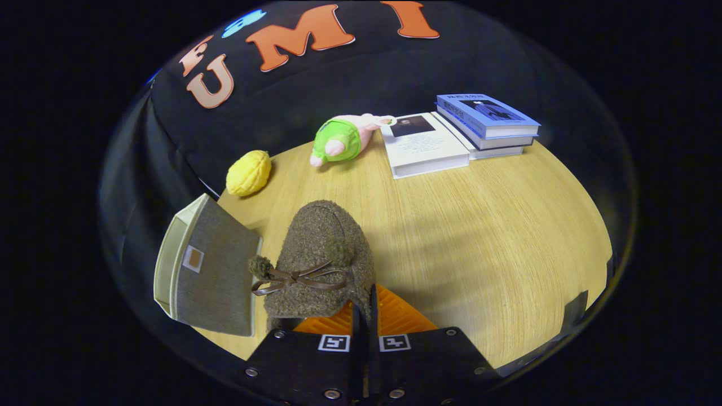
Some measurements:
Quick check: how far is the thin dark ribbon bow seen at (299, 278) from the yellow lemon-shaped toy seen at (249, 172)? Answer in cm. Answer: 47.7
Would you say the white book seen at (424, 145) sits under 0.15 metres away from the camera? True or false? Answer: False.
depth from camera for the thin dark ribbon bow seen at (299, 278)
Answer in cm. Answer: 11.4
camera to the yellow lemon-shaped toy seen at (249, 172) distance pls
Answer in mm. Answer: 446
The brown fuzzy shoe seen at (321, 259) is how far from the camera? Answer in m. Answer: 0.128
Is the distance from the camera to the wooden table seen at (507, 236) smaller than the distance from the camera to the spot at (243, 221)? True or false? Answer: True.
